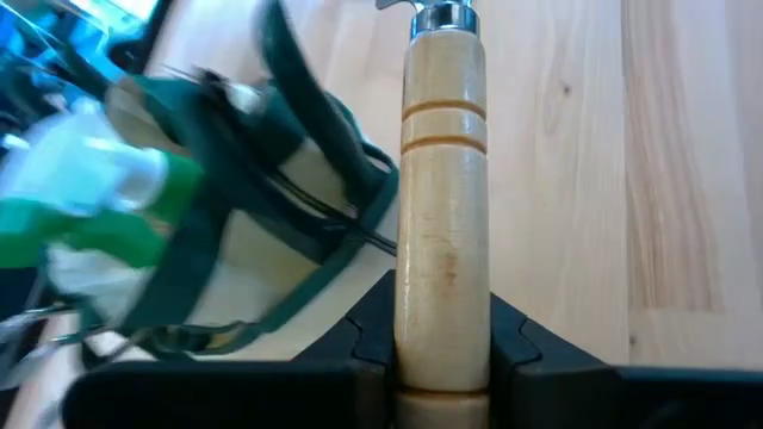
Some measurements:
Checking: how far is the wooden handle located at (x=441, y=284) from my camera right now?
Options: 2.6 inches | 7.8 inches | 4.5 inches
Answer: 2.6 inches
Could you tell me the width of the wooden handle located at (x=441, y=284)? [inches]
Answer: 0.6 inches.
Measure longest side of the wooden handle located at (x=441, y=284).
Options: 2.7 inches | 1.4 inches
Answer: 2.7 inches
